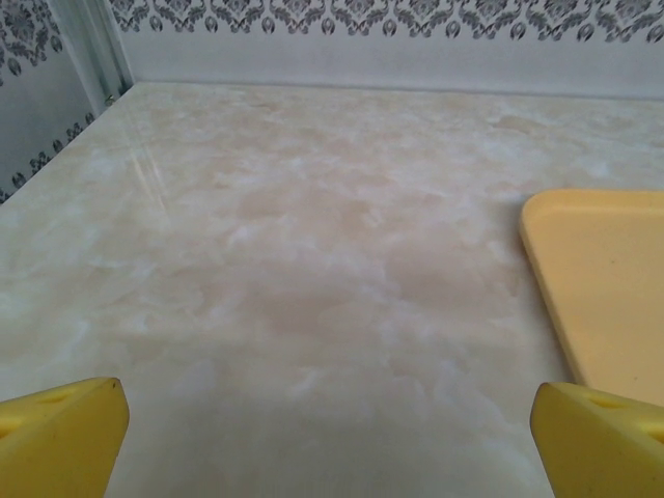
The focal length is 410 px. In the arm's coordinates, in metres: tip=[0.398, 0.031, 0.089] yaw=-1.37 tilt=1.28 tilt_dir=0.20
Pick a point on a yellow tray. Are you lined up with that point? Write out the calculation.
Yellow tray: pixel (593, 243)
Where the gripper would land if it went straight down: below the picture
Offset right in the picture ≈ 0.153 m
Offset up in the picture ≈ 0.130 m
Picture right, in the arm's axes = (cos(yaw), sin(yaw)) = (cos(-1.37), sin(-1.37)) = (0.199, -0.980)
Picture up, in the arm's axes = (-sin(yaw), cos(yaw)) = (0.980, 0.199)
Move = offset right × picture right + offset up × picture up = 0.153 × (0.199, -0.980) + 0.130 × (0.980, 0.199) = (0.158, -0.124) m
New position = tip + move = (0.398, 0.031) + (0.158, -0.124) = (0.556, -0.093) m
Distance to move = √(0.158² + (-0.124)²) = 0.201 m
Lined up (within 0.02 m)? 0.201 ≥ 0.02, so no
